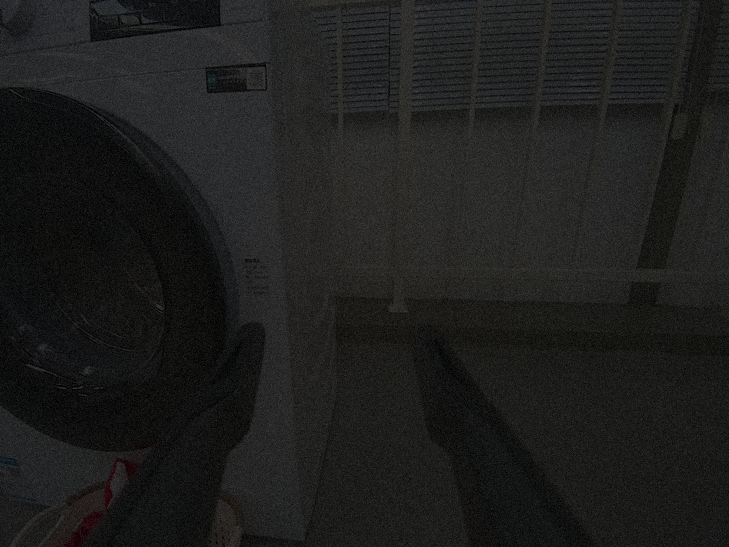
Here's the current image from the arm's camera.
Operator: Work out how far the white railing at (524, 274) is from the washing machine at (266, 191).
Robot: 129.5 cm
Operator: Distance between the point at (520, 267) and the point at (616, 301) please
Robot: 45.1 cm
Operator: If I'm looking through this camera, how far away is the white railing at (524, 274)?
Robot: 152.0 cm
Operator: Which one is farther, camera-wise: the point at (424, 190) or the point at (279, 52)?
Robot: the point at (424, 190)
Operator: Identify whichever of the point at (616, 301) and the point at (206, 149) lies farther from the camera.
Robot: the point at (616, 301)
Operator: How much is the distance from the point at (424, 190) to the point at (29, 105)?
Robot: 131.5 cm
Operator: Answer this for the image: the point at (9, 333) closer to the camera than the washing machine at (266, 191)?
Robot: nope
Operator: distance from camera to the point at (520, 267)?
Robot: 157.4 cm
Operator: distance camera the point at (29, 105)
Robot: 40.6 cm
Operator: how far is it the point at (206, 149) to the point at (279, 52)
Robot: 14.3 cm
